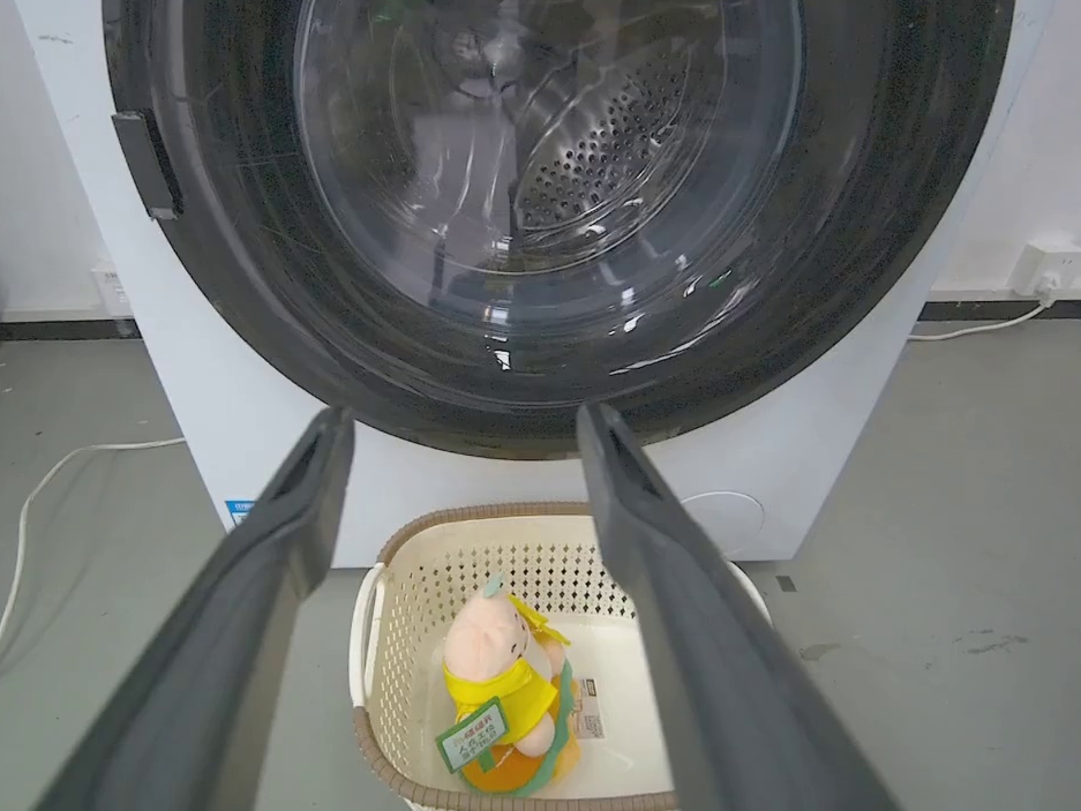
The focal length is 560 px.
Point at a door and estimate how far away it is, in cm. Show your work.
Position in the image: (265, 288)
Opposite edges: (159, 224), (945, 224)
Apparent size = 945 - 159 = 786 px
Physical size ~ 47.9 cm
Distance = focal length * physical size / apparent size = 560 * 47.9 / 786 = 34.1 cm
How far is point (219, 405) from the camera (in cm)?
47.8
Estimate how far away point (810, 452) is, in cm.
50.7
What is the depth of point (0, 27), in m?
0.78
